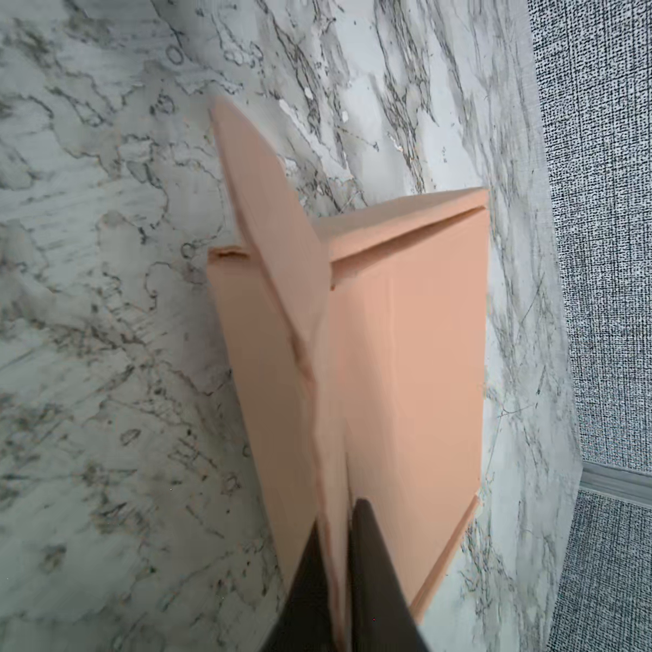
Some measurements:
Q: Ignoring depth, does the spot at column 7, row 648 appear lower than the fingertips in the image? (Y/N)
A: Y.
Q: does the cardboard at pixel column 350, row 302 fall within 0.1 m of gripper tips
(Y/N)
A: Y.
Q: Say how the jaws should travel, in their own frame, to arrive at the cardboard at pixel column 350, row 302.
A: Left by 0.001 m, then up by 0.050 m, then forward by 0.020 m.
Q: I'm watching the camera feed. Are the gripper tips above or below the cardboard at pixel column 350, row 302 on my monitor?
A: Below.
